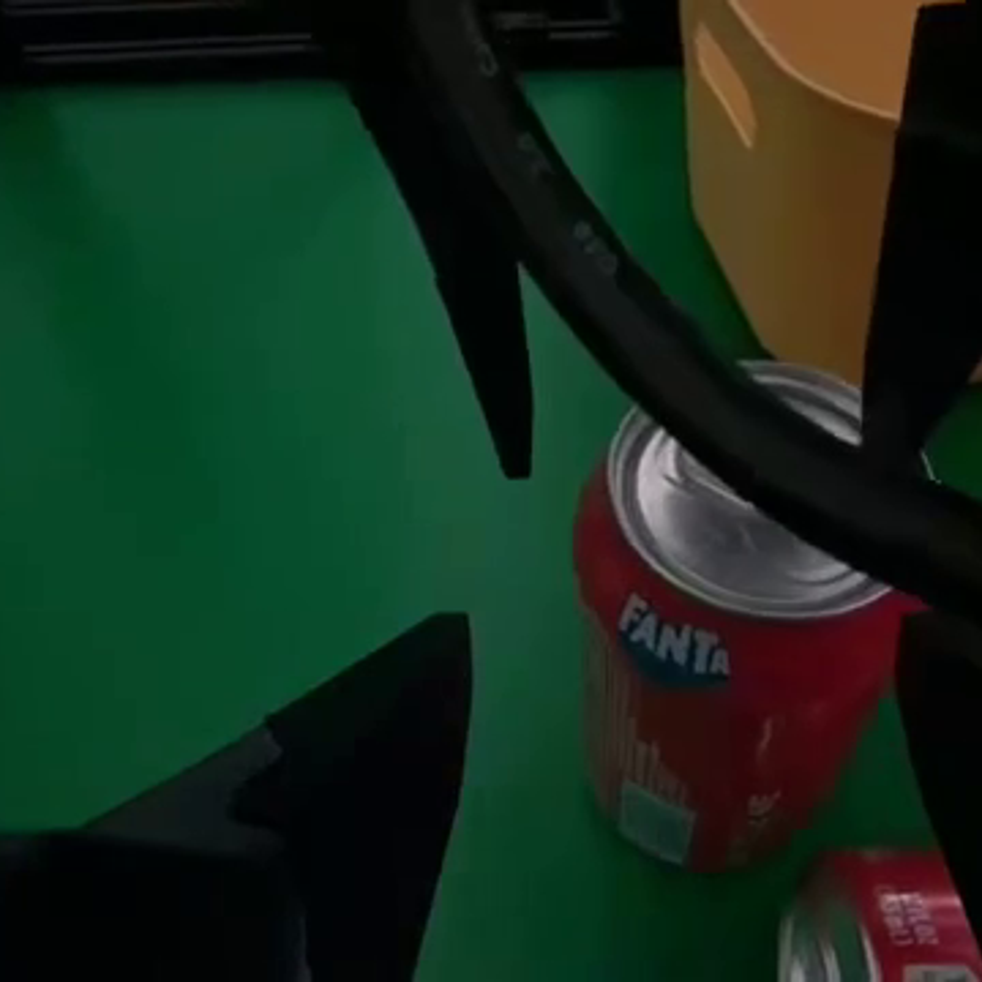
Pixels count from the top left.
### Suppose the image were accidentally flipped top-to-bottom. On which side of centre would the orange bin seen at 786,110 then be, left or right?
right

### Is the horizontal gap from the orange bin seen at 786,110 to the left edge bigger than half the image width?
yes

